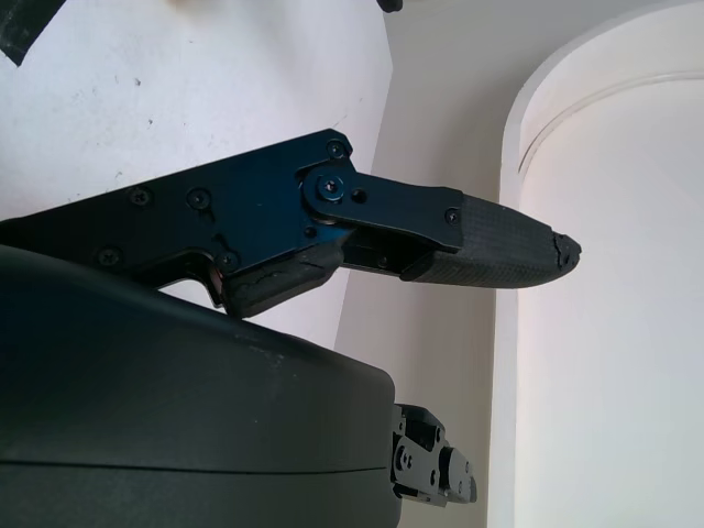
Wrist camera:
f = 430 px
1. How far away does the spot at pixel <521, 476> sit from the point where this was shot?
32 inches
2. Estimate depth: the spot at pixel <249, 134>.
17 inches
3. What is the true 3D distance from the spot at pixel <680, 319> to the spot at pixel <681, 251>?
6 inches
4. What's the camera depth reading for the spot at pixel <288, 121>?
20 inches
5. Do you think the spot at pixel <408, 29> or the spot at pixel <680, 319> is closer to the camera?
The spot at pixel <680, 319>
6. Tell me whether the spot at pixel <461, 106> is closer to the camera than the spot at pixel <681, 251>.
No
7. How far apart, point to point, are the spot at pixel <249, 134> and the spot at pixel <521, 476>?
31 inches
